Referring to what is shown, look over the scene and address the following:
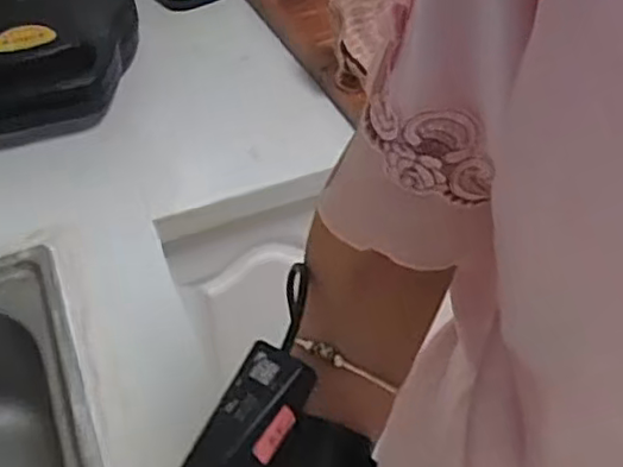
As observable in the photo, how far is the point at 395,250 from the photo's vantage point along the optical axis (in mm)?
348

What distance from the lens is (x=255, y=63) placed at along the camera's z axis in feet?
3.35

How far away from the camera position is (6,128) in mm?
877

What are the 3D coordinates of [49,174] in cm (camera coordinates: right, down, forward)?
(-31.8, -7.3, 87.5)

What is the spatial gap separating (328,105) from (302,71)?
0.09m

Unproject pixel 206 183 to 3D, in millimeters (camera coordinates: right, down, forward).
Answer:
(-126, -61, 873)

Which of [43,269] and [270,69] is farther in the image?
[270,69]

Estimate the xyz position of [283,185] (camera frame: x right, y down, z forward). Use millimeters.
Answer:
(-34, -58, 867)

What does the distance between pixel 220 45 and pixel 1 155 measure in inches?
13.96

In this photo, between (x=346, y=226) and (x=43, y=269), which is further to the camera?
(x=43, y=269)

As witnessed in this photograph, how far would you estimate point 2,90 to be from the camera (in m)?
0.87

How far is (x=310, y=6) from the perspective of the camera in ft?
3.76

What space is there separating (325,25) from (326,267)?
0.78 meters

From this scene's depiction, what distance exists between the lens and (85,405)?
643mm

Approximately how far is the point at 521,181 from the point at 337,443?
189mm

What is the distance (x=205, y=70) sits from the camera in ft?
3.23

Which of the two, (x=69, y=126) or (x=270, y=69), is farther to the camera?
(x=270, y=69)

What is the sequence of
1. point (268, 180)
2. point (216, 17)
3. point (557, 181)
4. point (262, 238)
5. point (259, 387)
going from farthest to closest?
point (216, 17)
point (262, 238)
point (268, 180)
point (259, 387)
point (557, 181)

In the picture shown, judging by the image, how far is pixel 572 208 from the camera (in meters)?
0.22

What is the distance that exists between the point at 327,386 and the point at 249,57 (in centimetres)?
75.0

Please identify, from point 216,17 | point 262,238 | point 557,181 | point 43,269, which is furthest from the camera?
point 216,17

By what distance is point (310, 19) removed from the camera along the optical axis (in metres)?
1.12

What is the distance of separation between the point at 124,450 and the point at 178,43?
2.098 feet
